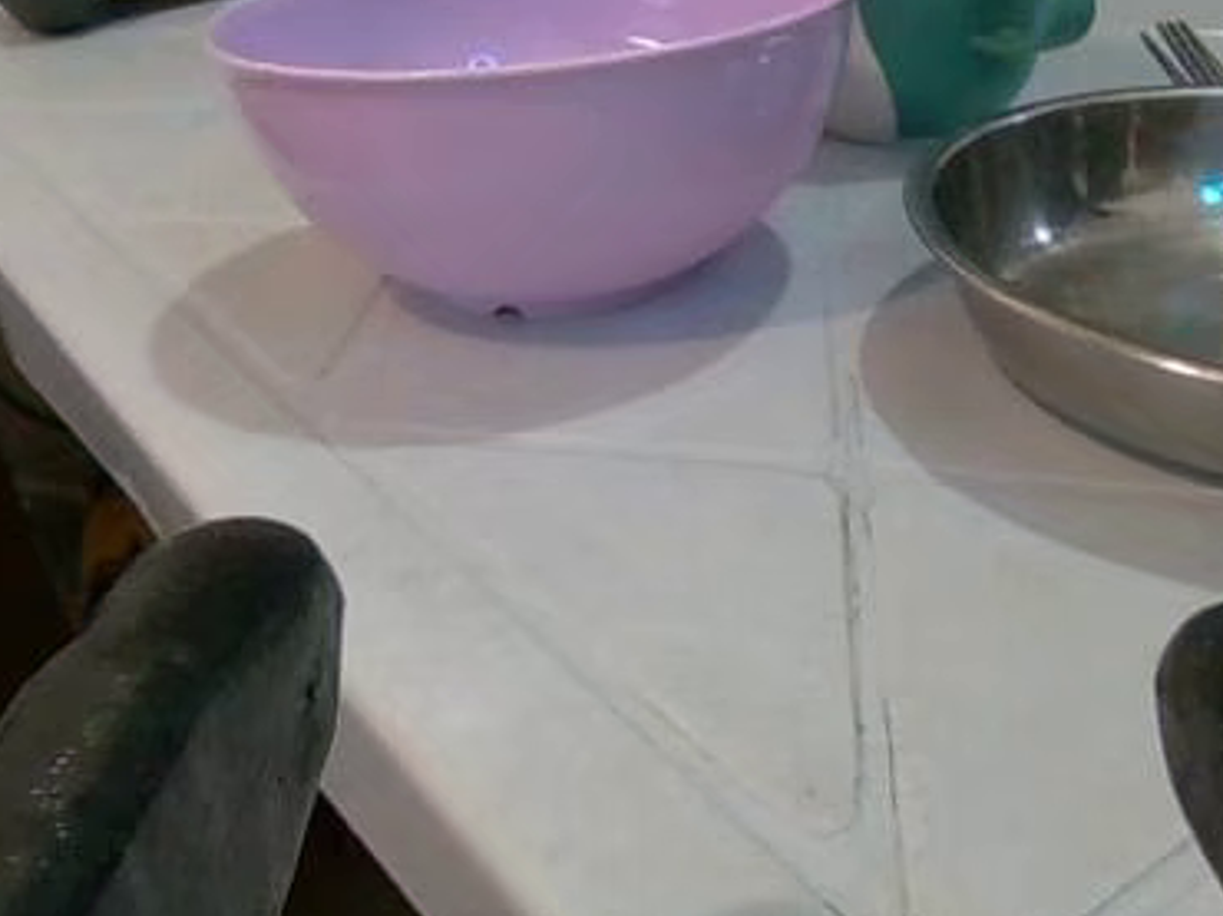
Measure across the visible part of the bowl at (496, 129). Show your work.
True span ≈ 11.8 cm
Endpoints: (264, 155), (829, 92)
Apparent span = √((829 − 264)² + (155 − 92)²) = 569 px
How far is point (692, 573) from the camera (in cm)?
22.2
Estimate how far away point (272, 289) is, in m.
0.337
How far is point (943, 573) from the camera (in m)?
0.218
